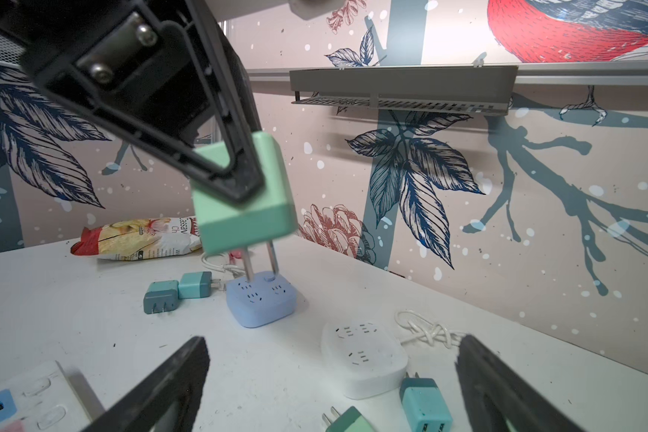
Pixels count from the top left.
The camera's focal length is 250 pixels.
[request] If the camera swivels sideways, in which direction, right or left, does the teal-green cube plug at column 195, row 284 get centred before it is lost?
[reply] left
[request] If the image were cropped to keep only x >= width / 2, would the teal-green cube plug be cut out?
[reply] yes
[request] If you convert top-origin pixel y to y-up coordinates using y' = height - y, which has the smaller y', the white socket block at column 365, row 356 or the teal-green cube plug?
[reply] the white socket block
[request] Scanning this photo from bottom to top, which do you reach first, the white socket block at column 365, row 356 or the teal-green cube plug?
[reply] the white socket block
